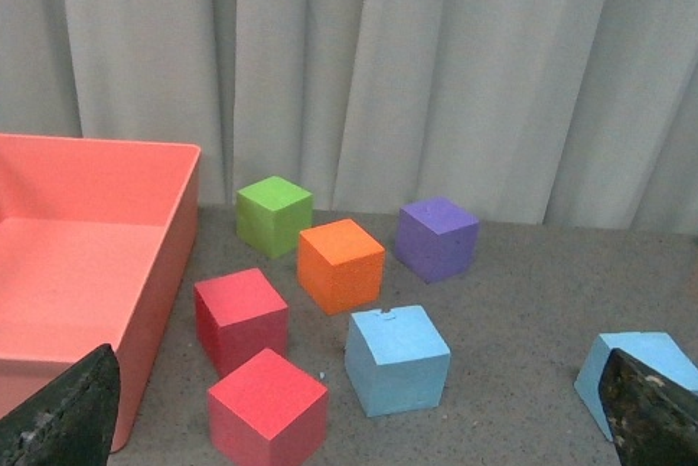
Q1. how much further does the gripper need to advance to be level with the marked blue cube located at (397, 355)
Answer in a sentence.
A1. Counting only the direction the gripper points, the marked blue cube located at (397, 355) is ahead of the jaw tips by 25.3 cm.

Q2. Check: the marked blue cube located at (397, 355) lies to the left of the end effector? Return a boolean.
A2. False

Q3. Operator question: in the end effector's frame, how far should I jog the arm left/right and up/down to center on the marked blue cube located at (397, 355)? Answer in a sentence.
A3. To center the marked blue cube located at (397, 355) on the tool axis, the gripper moves 6.0 cm to the right and 20.3 cm down.

